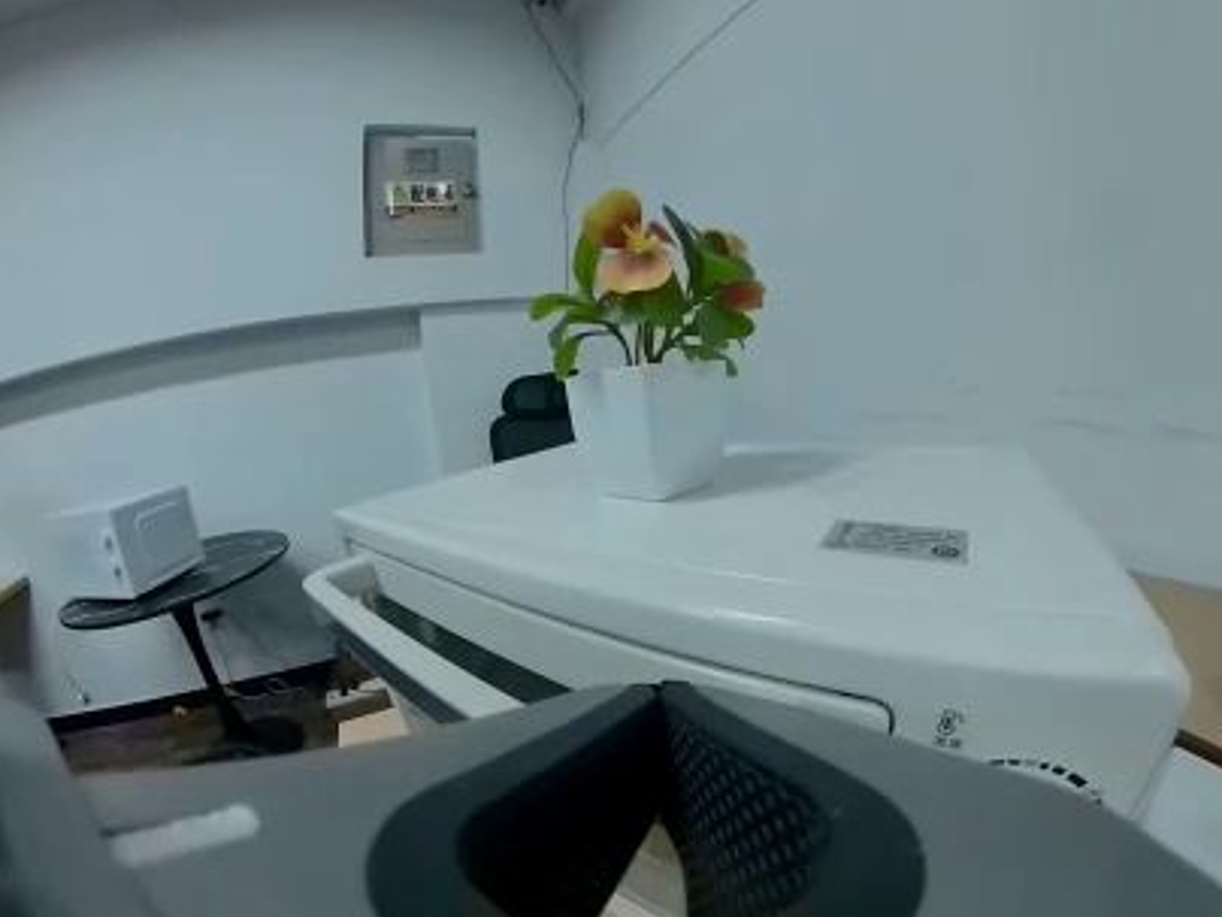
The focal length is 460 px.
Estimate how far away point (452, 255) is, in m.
1.59
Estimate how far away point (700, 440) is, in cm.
22.9
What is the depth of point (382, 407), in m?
1.60
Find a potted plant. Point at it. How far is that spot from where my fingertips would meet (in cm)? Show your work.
Where the fingertips would meet: at (641, 679), depth: about 10.7 cm
Potted plant: at (669, 289), depth: about 20.3 cm
Forward = object depth - fingertip depth = 20.3 - 10.7 = 9.6 cm
Right of the fingertips: about 0.7 cm
Down from the fingertips: about -13.4 cm
Distance = sqrt(forward^2 + right^2 + down^2) = sqrt(9.6^2 + 0.7^2 + (-13.4)^2) = 16.5 cm
